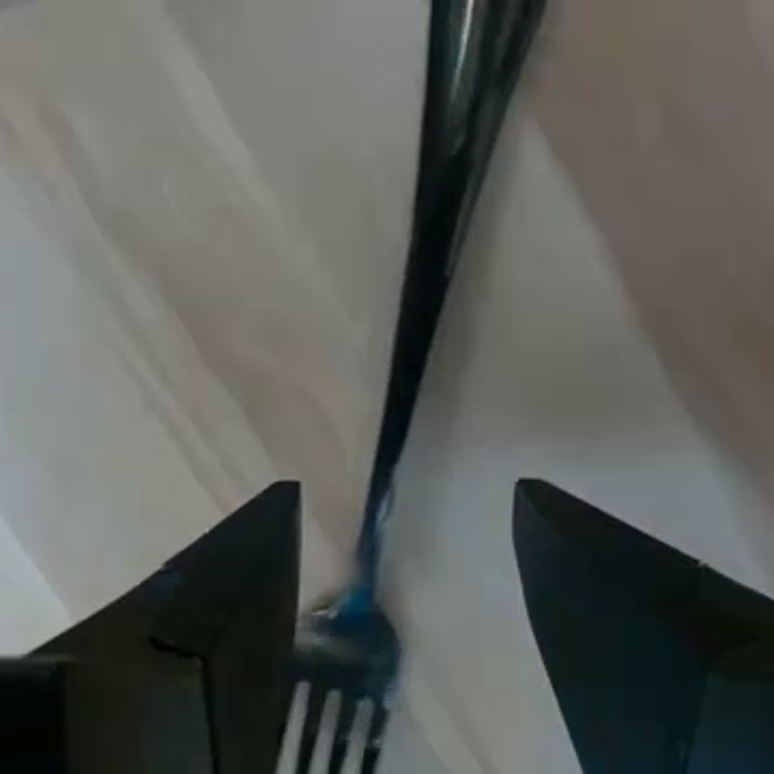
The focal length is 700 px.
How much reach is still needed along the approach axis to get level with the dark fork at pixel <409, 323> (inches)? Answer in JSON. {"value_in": 1}
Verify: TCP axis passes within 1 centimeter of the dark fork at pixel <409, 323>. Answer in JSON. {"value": false}
